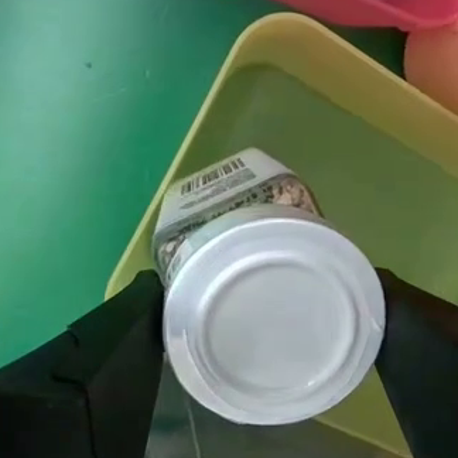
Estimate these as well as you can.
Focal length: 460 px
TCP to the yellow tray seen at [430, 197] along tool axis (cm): 13.2
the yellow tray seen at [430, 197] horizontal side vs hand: right
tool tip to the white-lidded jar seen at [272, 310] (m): 0.018
